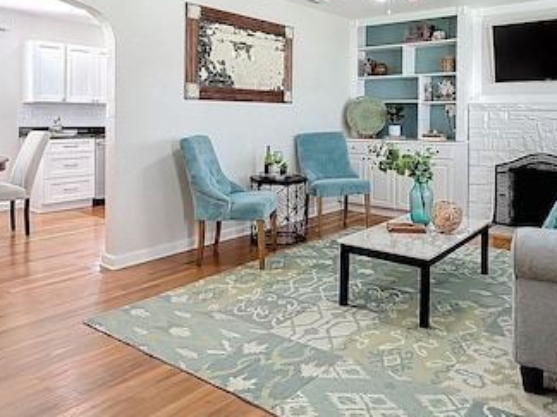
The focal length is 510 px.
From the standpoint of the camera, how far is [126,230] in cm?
426

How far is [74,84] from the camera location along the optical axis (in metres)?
7.02

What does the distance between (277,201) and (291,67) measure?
5.81ft

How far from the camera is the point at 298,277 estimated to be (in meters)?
3.91

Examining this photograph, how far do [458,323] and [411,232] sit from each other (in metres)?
0.72

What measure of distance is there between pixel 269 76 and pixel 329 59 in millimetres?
1204

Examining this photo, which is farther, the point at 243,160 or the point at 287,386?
the point at 243,160

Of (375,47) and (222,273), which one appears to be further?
(375,47)

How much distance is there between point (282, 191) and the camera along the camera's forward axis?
15.9ft

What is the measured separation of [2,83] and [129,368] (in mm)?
5473

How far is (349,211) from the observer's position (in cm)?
644

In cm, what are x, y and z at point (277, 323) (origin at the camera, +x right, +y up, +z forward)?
(1, -66, 309)

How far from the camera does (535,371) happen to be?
223cm

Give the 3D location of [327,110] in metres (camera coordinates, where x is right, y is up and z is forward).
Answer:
(0.63, 1.25, 6.24)

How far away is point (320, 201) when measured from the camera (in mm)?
5552

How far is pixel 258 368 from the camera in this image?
2589 mm

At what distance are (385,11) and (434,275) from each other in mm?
3424

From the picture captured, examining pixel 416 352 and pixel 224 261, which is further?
pixel 224 261

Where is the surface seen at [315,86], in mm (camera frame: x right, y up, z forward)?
(465, 1499, 6000)

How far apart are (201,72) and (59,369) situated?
2.86 meters

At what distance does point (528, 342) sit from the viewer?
2185 millimetres

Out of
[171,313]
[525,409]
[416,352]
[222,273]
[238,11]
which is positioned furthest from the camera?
[238,11]

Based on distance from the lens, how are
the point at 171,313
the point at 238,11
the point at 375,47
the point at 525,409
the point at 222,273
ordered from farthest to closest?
the point at 375,47, the point at 238,11, the point at 222,273, the point at 171,313, the point at 525,409
